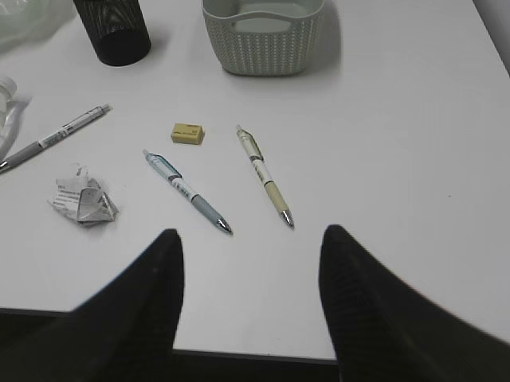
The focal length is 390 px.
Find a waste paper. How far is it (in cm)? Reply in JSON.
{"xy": [82, 201], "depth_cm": 37.3}
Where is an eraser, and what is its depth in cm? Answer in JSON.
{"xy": [187, 132], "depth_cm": 44.5}
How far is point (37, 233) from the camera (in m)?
0.386
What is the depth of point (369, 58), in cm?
52.8
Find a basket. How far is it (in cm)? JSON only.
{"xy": [262, 36], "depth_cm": 45.0}
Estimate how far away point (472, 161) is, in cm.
41.5
